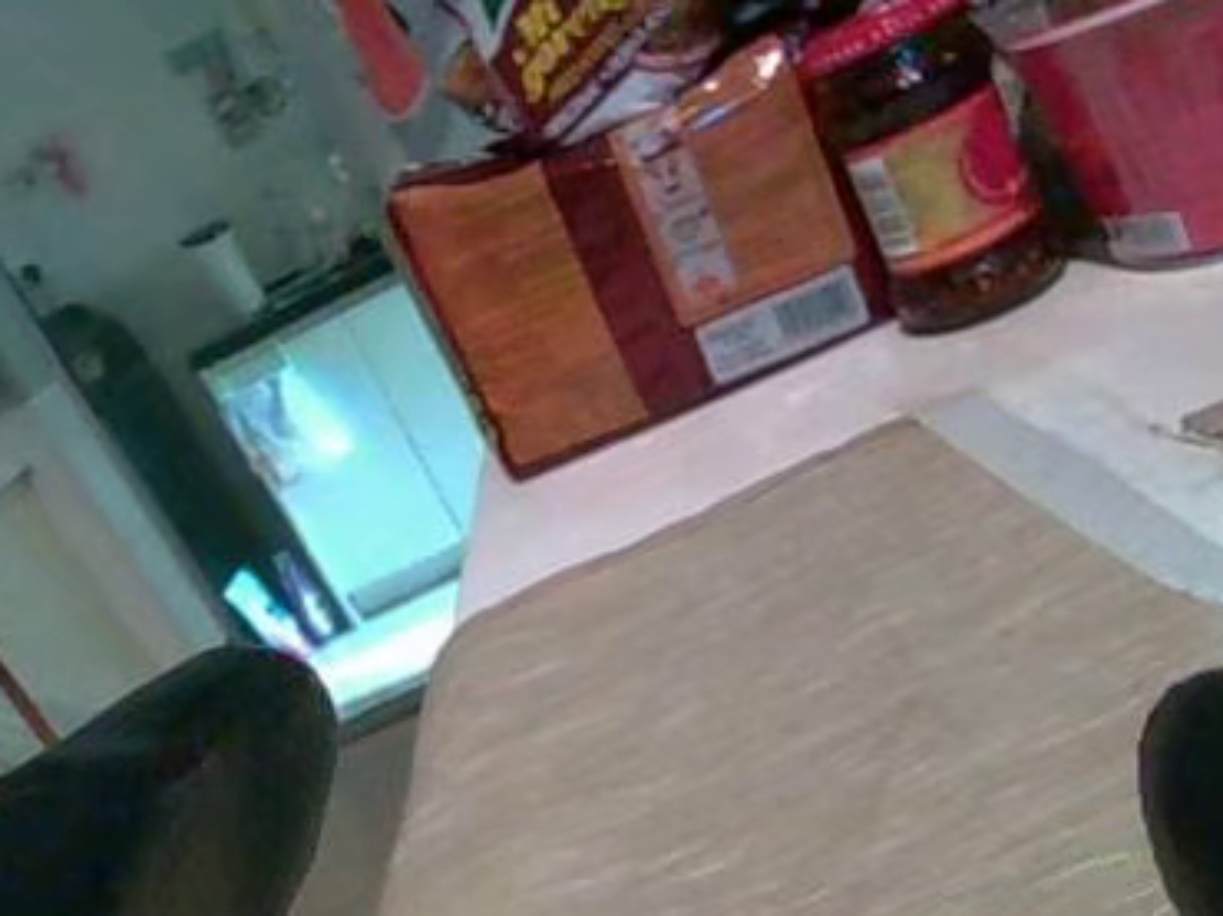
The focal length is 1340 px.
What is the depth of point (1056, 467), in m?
0.333
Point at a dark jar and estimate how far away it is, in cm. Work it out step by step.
Location: (913, 120)
Endpoints: (872, 7), (997, 310)
Size in the image = √((997 − 872)² + (310 − 7)²) = 328 px
Physical size ≈ 10.8 cm
Depth = focal length × physical size / size in the image = 1340 × 10.8 / 328 = 44.1 cm
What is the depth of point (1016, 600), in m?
0.283
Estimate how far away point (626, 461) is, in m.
0.512
